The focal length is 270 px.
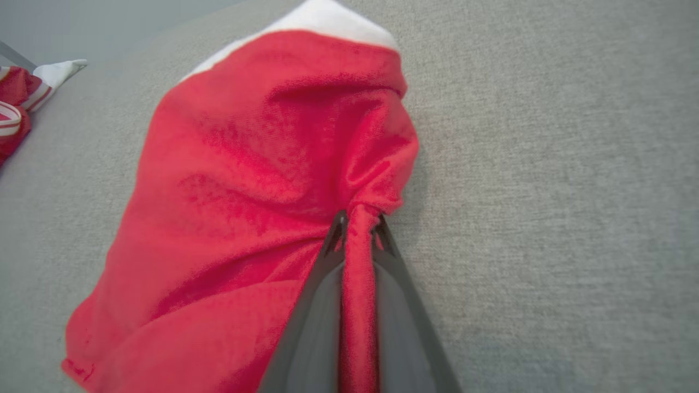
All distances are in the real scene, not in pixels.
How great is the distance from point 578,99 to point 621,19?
6.2 cm

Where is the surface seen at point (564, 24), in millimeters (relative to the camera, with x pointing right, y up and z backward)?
(115, 90, -137)

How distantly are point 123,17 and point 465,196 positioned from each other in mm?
822

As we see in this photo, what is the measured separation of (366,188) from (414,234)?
0.03m

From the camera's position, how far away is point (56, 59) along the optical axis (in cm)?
67.7

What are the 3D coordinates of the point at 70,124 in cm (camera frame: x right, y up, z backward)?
(-28.4, 7.2, -26.2)

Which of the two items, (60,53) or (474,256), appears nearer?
(474,256)

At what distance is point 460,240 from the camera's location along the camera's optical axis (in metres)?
0.11

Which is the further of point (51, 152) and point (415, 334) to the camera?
point (51, 152)

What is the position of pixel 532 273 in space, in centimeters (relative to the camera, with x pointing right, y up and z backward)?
(6.7, -2.9, -9.6)

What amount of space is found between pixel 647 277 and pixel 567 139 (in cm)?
5.8

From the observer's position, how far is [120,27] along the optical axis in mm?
596

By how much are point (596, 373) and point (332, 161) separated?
4.42 inches

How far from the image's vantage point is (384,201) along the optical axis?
0.320 feet

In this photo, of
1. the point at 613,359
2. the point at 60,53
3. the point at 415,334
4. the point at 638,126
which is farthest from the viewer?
the point at 60,53

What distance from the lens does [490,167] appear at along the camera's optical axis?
0.12 metres

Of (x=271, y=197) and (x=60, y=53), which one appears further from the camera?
(x=60, y=53)

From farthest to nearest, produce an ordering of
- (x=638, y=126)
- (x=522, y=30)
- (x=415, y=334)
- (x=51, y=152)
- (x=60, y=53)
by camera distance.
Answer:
(x=60, y=53) > (x=51, y=152) > (x=522, y=30) > (x=638, y=126) > (x=415, y=334)

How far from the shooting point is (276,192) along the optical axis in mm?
103

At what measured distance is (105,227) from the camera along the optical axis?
0.17 m

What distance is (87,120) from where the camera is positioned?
0.25 metres

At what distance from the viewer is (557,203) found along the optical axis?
0.10 meters

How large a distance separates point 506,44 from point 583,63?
37 mm
